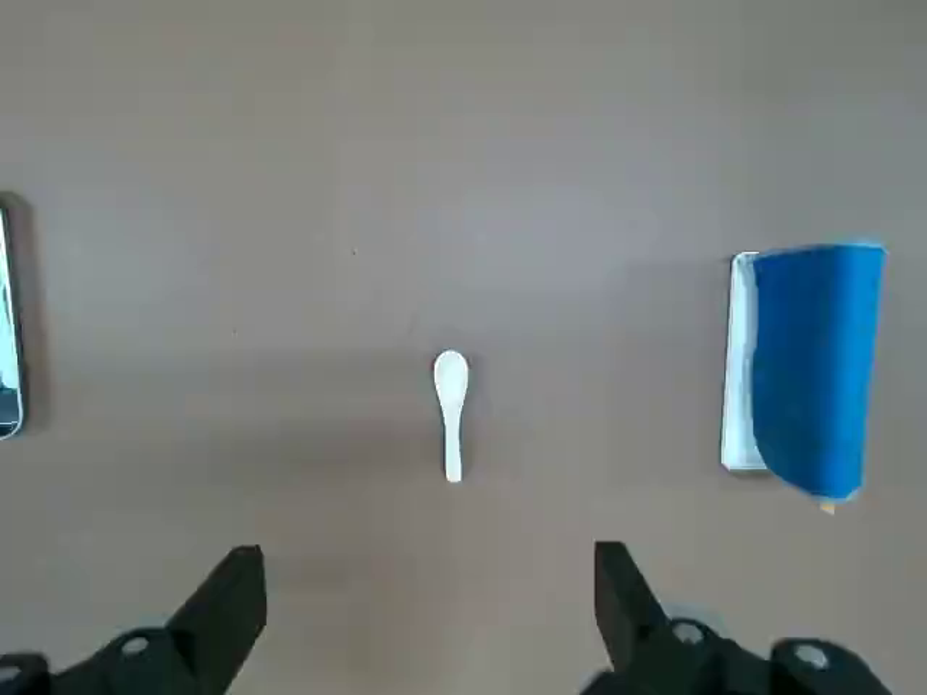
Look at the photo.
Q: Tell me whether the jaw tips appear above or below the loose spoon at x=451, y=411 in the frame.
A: below
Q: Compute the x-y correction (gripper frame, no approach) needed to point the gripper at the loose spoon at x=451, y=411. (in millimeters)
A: left 8 millimeters / down 64 millimeters
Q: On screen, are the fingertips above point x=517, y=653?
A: yes
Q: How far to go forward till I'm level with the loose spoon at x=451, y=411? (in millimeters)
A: 444 millimeters
